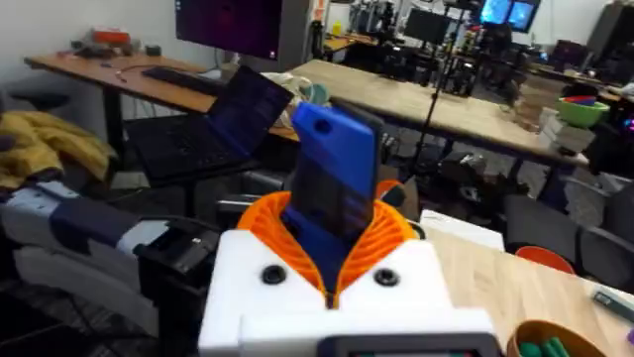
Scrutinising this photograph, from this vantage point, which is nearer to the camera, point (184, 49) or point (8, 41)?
point (8, 41)

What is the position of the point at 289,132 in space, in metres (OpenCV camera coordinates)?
(-0.118, -0.151, 1.343)

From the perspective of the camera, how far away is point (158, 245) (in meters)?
0.356

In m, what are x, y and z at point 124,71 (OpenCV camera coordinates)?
(-0.909, -0.467, 1.669)

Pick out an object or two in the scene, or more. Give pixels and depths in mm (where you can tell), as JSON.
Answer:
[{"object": "screwdriver", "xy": [333, 170]}, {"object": "bucket", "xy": [542, 340], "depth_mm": 536}]

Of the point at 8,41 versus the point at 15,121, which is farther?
the point at 8,41

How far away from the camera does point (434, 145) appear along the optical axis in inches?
122.60

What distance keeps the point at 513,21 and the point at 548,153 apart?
4395mm

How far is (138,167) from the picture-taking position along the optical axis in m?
2.251

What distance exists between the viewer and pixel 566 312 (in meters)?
0.707

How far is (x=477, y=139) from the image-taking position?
76.71 inches

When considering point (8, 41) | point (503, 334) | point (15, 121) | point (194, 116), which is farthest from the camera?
point (8, 41)

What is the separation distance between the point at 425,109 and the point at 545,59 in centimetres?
431.5

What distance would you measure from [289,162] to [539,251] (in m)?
0.861

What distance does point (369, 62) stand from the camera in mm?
3958

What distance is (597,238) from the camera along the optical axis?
1.461 metres

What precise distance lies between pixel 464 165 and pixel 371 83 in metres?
0.858

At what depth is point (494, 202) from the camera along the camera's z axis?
2371mm
